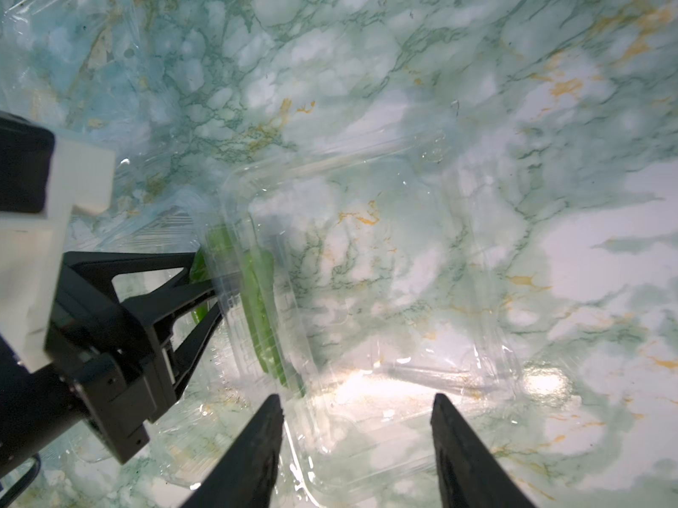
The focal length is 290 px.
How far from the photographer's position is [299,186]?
19.3cm

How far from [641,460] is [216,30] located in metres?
0.354

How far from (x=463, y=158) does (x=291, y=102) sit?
114 mm

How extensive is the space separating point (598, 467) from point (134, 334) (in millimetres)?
257

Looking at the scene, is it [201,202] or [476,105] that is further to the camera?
[201,202]

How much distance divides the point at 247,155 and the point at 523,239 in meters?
0.183

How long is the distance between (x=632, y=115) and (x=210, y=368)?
311 mm

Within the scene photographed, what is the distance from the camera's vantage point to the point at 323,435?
8.40 inches

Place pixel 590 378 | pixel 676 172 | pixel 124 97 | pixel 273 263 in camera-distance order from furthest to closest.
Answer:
pixel 124 97 → pixel 273 263 → pixel 590 378 → pixel 676 172

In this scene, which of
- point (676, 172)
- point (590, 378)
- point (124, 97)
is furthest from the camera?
point (124, 97)

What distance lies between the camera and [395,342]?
0.185 metres

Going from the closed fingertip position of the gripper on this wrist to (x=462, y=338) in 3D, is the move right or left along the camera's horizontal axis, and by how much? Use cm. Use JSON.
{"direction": "right", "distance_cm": 7.1}

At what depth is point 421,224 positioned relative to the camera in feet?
0.556

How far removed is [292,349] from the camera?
213mm

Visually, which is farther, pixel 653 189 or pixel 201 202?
pixel 201 202

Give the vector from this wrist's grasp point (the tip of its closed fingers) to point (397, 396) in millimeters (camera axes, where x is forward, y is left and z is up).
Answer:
(93, -36, -39)

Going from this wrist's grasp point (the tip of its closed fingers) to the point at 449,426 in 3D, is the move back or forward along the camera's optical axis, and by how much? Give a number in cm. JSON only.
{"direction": "back", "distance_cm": 1.8}

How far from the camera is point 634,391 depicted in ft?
0.472

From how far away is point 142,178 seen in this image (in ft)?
0.795

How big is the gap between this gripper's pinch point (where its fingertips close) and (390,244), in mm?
103

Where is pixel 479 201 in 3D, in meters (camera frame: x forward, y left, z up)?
(0.157, -0.079, 0.028)

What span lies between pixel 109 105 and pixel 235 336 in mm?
212

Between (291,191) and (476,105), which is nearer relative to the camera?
(476,105)

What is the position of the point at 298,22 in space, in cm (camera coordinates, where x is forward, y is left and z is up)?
(17.9, 2.6, 13.8)

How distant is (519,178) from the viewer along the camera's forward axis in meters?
0.149

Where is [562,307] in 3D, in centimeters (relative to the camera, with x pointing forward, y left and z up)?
(15.0, -12.0, -2.7)

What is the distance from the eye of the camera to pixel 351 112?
6.88 inches
